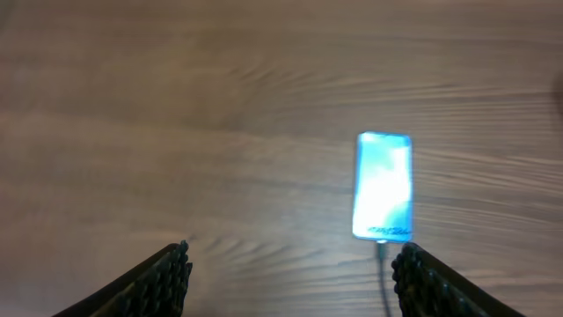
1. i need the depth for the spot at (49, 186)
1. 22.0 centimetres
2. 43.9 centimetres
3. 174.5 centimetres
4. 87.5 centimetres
2
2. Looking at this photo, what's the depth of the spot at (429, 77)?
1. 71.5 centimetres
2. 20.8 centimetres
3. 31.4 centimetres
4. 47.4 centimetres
4
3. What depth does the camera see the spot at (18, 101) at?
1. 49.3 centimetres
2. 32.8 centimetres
1
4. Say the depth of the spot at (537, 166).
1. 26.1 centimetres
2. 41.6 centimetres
2
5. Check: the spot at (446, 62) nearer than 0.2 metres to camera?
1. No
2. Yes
1
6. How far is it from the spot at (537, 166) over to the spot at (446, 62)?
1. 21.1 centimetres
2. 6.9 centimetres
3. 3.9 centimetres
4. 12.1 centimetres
1
